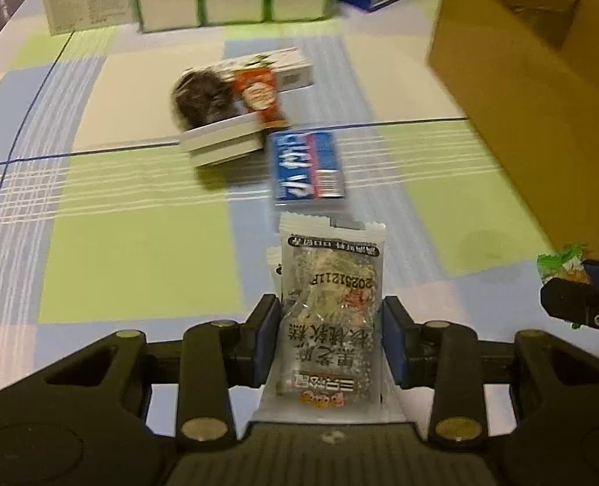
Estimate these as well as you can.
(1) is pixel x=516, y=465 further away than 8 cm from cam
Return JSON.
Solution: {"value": false}
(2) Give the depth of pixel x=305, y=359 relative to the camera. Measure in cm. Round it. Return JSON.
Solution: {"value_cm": 14}
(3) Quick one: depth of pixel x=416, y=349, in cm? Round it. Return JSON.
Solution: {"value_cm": 10}
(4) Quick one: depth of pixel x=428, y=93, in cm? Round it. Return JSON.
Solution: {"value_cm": 43}
